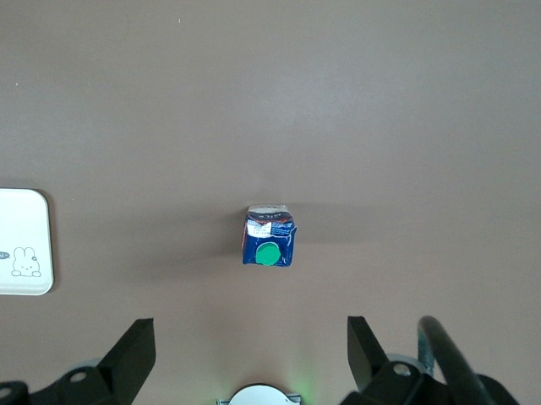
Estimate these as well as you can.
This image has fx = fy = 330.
Operator: farther from camera: the spot at pixel (x=286, y=295) or the point at (x=268, y=235)?
Robot: spot at pixel (x=286, y=295)
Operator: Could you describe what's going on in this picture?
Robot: A small, mostly blue carton with a green round cap sits on a plain greyish surface. Part of a white, rounded-corner object with a little animal drawing shows at the left edge. Dark gripper parts reach in from the bottom corners, with a white rounded shape between them.
Operator: Less than 500 millimetres between the lens and the spot at pixel (x=496, y=163)? (Y/N)
Robot: N
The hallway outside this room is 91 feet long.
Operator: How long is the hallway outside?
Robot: 91 feet.
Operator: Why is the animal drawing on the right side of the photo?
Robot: It's actually on the left side.
Operator: Quick one: depth of the spot at pixel (x=379, y=324)? (in mm) Digits only.
Robot: 692
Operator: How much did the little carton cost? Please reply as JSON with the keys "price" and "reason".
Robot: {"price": null, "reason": "The photo doesn't show what the carton cost."}
